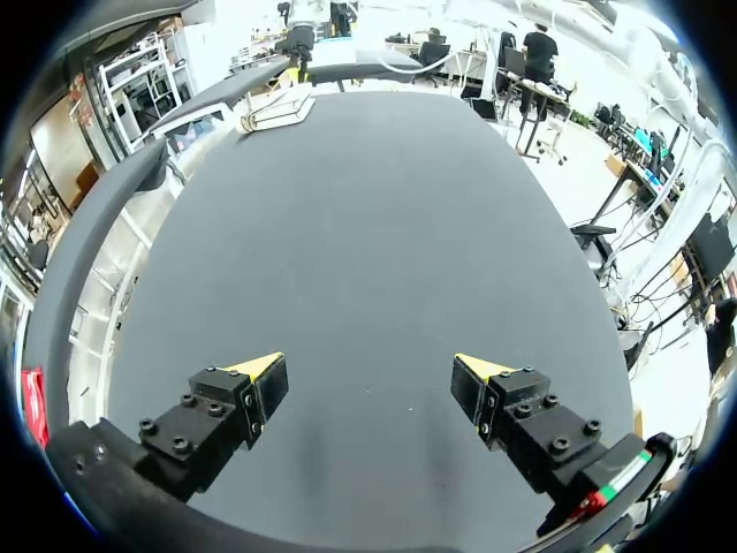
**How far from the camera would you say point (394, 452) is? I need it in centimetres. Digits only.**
16.2

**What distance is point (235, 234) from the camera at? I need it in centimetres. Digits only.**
29.6

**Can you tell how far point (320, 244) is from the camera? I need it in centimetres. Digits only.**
27.9

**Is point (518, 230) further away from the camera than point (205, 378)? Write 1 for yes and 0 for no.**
1

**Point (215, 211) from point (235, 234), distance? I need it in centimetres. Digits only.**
8.4

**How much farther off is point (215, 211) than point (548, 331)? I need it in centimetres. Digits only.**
11.7

